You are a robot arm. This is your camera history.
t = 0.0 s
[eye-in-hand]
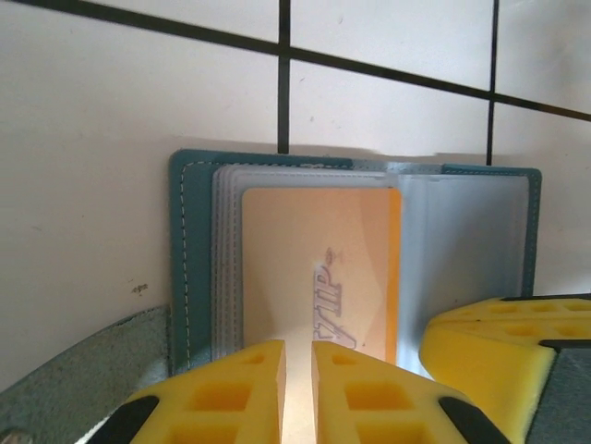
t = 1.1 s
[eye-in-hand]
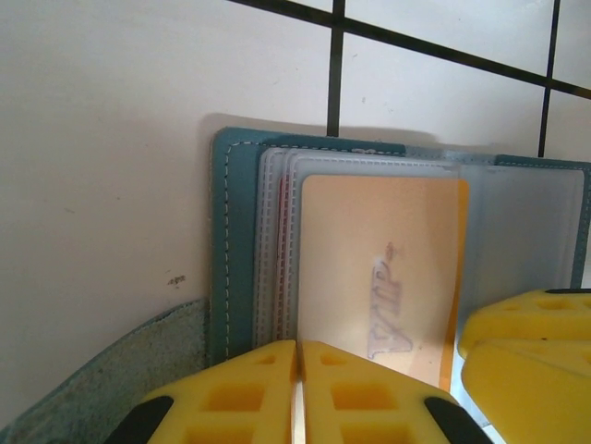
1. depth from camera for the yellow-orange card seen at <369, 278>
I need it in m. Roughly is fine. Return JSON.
{"estimate_m": 0.10}
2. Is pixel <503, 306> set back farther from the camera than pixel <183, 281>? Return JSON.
{"estimate": true}
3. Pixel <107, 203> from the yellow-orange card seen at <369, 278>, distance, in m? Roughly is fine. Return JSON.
{"estimate_m": 0.07}
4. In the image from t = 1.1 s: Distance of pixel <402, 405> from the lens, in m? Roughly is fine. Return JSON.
{"estimate_m": 0.06}
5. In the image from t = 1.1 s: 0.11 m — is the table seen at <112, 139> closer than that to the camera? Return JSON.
{"estimate": true}
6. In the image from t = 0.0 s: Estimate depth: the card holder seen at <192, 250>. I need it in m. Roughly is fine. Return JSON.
{"estimate_m": 0.10}
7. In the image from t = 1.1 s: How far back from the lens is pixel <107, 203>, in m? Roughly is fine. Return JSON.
{"estimate_m": 0.08}
